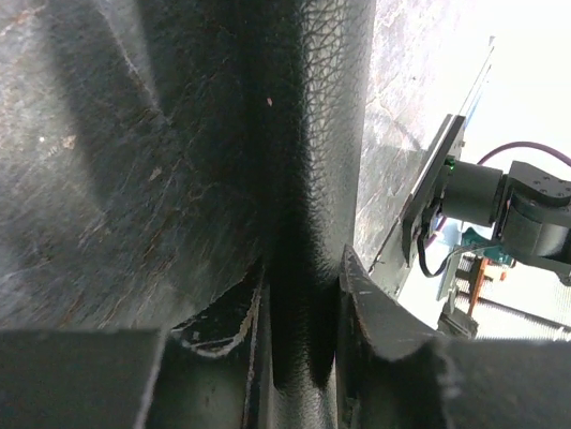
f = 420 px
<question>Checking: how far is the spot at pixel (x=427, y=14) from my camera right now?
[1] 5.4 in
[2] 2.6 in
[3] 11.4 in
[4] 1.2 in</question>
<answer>3</answer>
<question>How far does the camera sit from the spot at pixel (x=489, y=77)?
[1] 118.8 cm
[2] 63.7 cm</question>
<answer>2</answer>
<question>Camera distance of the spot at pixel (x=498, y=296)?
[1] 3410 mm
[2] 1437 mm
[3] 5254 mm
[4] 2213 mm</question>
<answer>1</answer>
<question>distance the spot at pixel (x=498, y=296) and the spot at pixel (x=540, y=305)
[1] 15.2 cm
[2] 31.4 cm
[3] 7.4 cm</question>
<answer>2</answer>
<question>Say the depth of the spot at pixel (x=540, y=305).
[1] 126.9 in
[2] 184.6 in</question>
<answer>1</answer>
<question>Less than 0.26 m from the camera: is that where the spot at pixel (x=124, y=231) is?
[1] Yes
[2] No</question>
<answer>1</answer>
